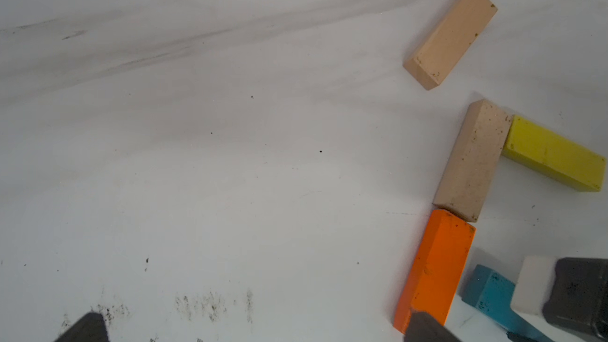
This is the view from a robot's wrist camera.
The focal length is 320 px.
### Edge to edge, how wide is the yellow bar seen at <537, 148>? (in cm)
About 3.2 cm.

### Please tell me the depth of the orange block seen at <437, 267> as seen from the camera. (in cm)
About 22.6 cm.

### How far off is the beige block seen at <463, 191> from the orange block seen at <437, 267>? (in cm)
About 5.6 cm.

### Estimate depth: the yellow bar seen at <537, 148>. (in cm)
About 24.9 cm.

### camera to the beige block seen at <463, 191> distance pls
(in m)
About 0.235 m.

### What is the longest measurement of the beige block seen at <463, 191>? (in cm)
About 8.9 cm.

